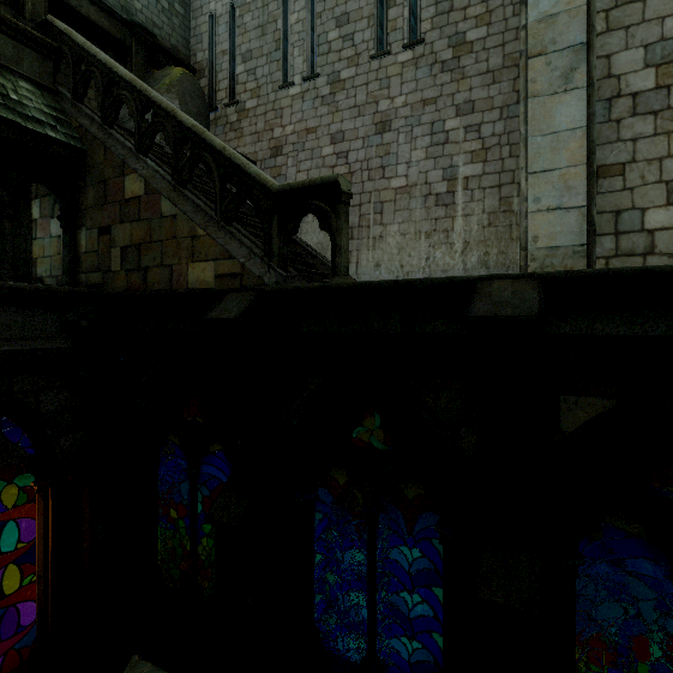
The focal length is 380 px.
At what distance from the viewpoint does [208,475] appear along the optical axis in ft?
31.6

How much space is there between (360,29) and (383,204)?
5491 mm

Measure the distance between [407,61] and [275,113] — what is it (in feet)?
14.5

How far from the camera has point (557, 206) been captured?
16.3 ft

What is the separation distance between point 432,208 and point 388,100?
140 inches

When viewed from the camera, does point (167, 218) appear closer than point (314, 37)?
Yes

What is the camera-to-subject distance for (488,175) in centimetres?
901

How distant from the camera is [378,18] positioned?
10695mm

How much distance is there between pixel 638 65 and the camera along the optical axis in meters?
5.35

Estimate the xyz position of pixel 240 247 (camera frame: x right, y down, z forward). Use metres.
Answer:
(-1.32, -1.23, 5.29)

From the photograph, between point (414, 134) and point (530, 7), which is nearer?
point (530, 7)

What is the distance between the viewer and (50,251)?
7.23m

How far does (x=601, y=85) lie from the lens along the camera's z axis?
5.56 metres

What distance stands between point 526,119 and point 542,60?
0.79 m

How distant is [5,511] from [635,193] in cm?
1937

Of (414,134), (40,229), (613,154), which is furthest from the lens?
(414,134)

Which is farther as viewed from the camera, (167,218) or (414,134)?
(414,134)

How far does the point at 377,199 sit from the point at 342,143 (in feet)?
7.27

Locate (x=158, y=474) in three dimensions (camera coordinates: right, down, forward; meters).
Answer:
(-3.17, 2.46, 7.02)

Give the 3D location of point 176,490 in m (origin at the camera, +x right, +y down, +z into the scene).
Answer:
(-3.06, 2.94, 7.53)

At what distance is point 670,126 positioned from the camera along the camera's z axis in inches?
206

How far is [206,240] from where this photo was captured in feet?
17.9

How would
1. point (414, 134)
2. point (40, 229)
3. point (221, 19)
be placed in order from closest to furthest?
point (40, 229)
point (414, 134)
point (221, 19)
